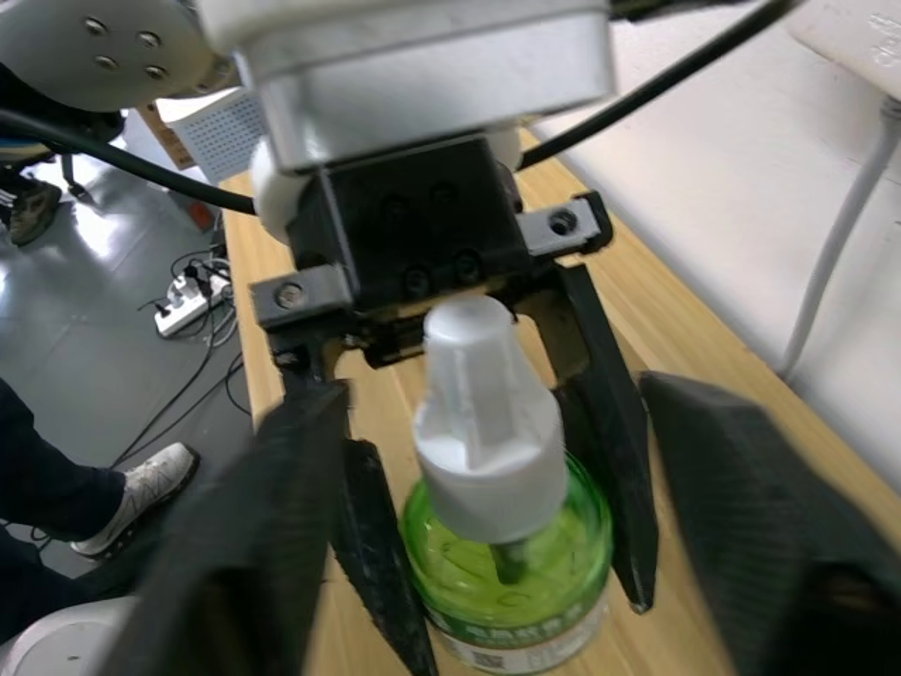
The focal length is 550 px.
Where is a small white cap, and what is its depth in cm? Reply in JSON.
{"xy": [486, 428], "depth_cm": 9.6}
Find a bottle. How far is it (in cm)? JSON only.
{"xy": [504, 521], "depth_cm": 10.1}
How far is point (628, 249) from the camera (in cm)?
41.0
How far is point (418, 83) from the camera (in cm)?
8.1
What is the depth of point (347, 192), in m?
0.107
